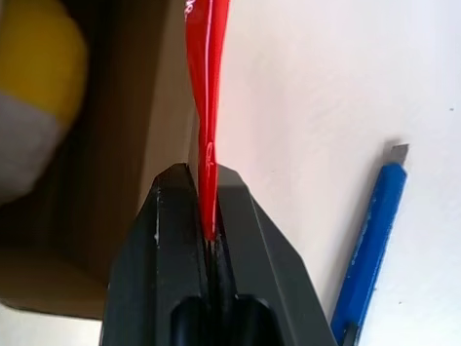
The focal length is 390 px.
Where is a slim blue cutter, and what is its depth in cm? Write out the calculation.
Location: (369, 239)
Endpoints: (354, 249), (382, 257)
Apparent span = sqrt((382 - 354)**2 + (257 - 249)**2) = 29 px
Real span ~ 1.4 cm
Depth = focal length * real span / apparent span = 390 * 1.4 / 29 = 18.8 cm
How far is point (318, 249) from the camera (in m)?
0.19
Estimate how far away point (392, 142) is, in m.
0.20
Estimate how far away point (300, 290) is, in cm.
6.0
